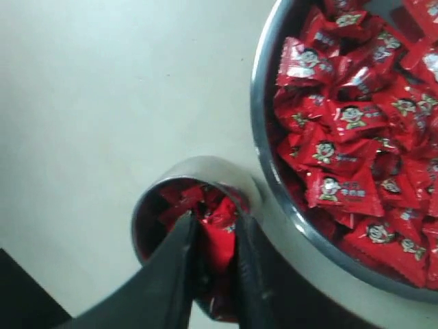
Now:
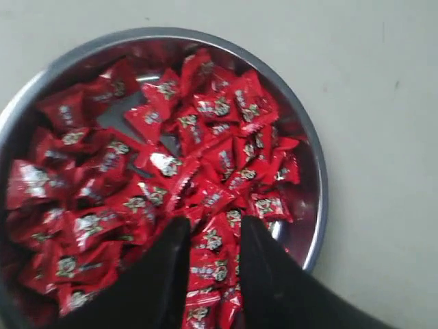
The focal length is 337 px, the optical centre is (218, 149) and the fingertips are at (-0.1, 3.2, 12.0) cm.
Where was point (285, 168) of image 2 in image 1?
out of view
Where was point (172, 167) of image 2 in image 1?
out of view
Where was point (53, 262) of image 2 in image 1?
[311, 144]
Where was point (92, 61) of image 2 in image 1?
out of view
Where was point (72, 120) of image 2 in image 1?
[345, 1]
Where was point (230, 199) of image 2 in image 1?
out of view
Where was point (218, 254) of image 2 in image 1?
out of view
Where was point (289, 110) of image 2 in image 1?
out of view
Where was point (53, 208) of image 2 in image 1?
[314, 94]
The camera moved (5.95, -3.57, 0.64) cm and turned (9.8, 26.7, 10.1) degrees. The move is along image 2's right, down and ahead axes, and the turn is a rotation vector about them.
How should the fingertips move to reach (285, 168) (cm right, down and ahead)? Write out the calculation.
Same point in image 1: out of view, so can't triangulate
Estimated depth ≈ 27.4 cm
Right of the camera = (x - centre x) · depth / focal length = (285 - 218) · 27.4 / 337 = 5.4 cm
Down from the camera = (y - centre y) · depth / focal length = (168 - 149) · 27.4 / 337 = 1.5 cm
Offset = (right, down, depth) - fingertips = (5.4, 1.5, 27.4) - (-0.1, 3.2, 12.0) = (5.5, -1.7, 15.4) cm
Between the fingers? no
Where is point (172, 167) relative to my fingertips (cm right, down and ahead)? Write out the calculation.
Same point in image 1: out of view, so can't triangulate
Estimated depth ≈ 24.6 cm
Right of the camera = (x - centre x) · depth / focal length = (172 - 218) · 24.6 / 337 = -3.4 cm
Down from the camera = (y - centre y) · depth / focal length = (167 - 149) · 24.6 / 337 = 1.3 cm
Offset = (right, down, depth) - fingertips = (-3.4, 1.3, 24.6) - (-0.1, 3.2, 12.0) = (-3.3, -1.9, 12.6) cm
Between the fingers? no
